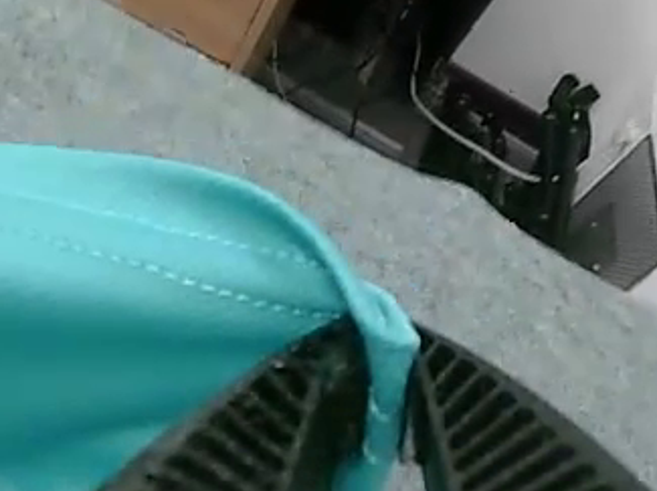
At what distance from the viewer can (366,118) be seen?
1437 millimetres

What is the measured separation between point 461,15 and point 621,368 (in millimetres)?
1094

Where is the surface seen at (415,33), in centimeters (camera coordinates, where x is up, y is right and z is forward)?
(35.0, 14.2, 149.0)

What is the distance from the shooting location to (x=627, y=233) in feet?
3.547

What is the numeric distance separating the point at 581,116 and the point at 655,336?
39.18 inches

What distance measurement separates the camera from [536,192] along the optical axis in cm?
140.8

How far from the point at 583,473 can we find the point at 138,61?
385mm

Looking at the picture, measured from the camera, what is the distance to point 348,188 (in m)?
0.451

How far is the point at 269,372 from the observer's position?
0.386ft

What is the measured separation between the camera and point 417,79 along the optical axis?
4.997 feet

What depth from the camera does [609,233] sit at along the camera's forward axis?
3.704 feet

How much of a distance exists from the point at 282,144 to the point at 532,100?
1.188 metres

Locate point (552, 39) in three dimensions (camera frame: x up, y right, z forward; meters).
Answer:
(0.337, 0.365, 1.455)

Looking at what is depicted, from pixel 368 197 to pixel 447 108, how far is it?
1.101 metres

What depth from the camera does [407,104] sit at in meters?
1.491

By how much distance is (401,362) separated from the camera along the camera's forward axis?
4.93 inches

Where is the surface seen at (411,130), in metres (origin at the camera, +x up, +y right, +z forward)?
(0.184, 0.132, 1.456)
